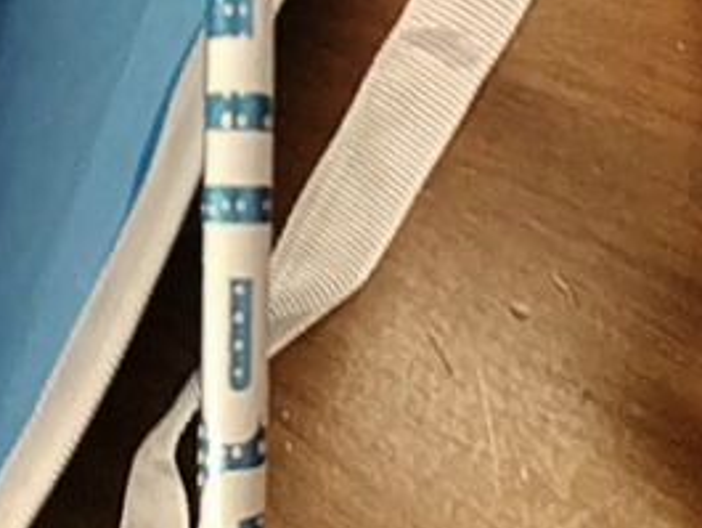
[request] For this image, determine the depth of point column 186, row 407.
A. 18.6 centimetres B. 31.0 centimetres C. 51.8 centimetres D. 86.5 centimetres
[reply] A.
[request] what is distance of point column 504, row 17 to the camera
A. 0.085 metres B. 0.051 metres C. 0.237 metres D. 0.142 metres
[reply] D.
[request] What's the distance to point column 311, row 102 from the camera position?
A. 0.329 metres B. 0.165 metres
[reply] B.
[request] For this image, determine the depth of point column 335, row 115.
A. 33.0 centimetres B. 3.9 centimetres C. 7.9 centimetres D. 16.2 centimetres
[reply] D.
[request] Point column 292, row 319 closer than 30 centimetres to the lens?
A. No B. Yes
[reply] B.
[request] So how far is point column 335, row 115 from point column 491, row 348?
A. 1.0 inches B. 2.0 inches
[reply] B.
